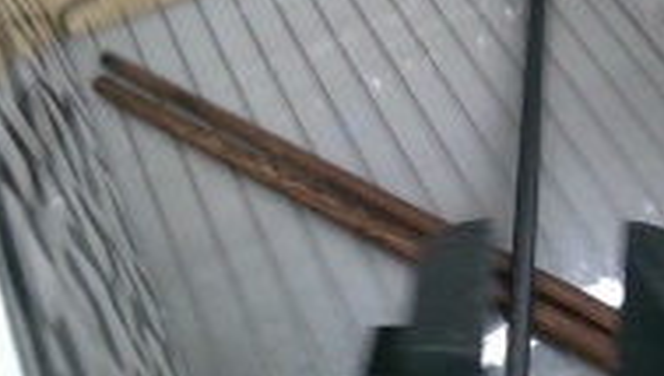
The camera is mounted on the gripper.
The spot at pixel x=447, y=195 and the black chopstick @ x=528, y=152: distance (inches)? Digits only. 1
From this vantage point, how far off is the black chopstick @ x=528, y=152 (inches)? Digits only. 8
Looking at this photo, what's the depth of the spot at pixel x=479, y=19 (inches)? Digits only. 9
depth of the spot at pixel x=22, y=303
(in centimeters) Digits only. 12
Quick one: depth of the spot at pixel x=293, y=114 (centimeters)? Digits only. 22
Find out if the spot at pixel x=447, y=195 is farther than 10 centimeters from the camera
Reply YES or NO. YES
